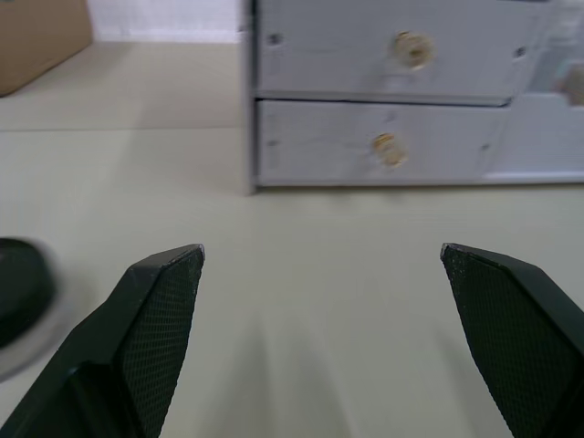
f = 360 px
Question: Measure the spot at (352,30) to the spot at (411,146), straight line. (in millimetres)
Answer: I get 79mm.

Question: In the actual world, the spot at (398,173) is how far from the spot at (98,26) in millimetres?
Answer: Looks like 590mm.

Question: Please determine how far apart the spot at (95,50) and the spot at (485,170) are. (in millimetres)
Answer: About 582mm.

